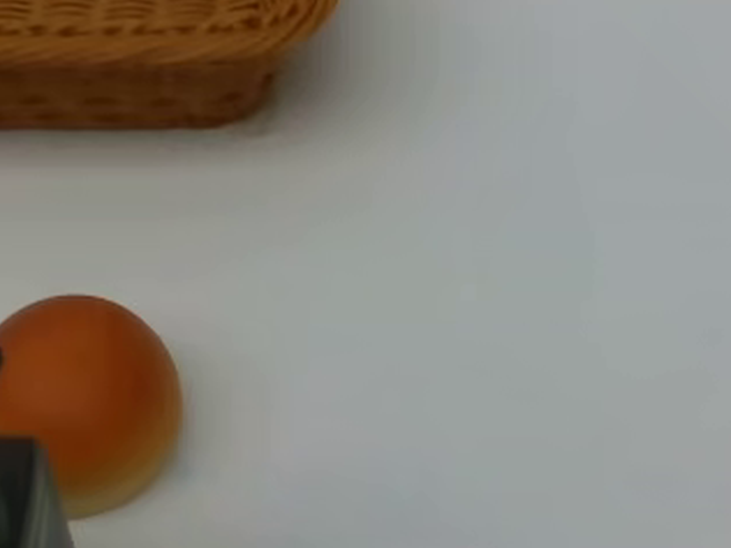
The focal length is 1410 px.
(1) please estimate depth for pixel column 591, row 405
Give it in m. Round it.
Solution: 0.46 metres or so.
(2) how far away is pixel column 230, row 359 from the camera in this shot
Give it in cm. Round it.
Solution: That's 47 centimetres.
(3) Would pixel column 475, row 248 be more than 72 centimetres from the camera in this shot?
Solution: Nope.
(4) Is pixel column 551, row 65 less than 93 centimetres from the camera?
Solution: Yep.
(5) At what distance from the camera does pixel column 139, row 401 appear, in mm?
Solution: Looks like 414 millimetres.
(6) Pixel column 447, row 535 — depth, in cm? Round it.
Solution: Pixel column 447, row 535 sits about 43 centimetres away.
